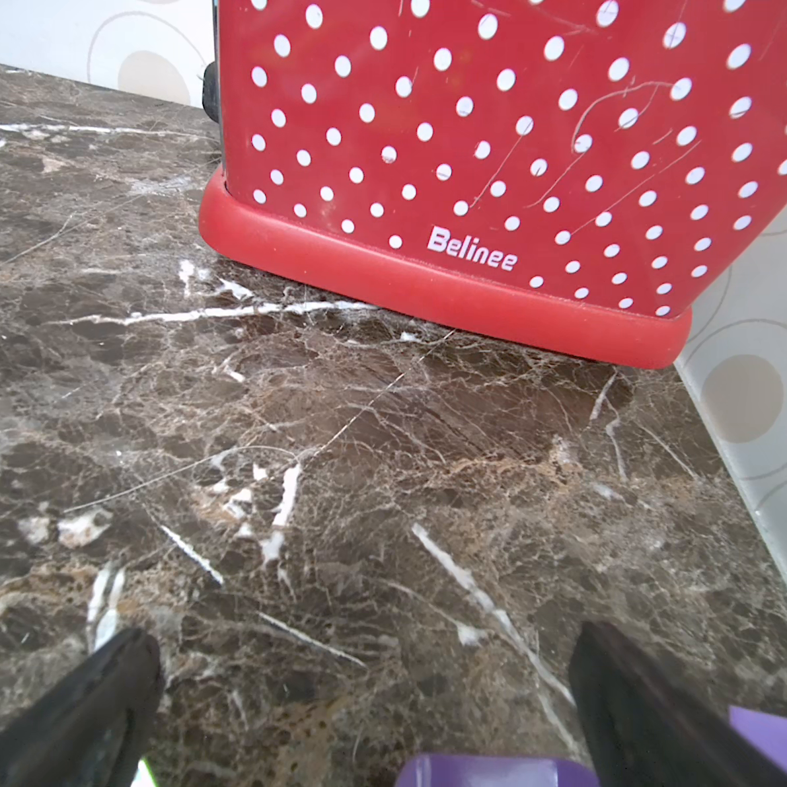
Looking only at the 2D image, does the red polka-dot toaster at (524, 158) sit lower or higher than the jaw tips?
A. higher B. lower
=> A. higher
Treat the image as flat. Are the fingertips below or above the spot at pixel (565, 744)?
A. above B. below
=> A. above
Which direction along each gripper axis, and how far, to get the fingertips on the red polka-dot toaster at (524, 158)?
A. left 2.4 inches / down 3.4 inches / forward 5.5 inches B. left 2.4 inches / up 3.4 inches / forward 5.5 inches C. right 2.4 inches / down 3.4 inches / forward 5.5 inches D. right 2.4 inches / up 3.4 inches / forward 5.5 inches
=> D. right 2.4 inches / up 3.4 inches / forward 5.5 inches
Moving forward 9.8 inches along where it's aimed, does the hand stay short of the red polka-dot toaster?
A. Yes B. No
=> B. No
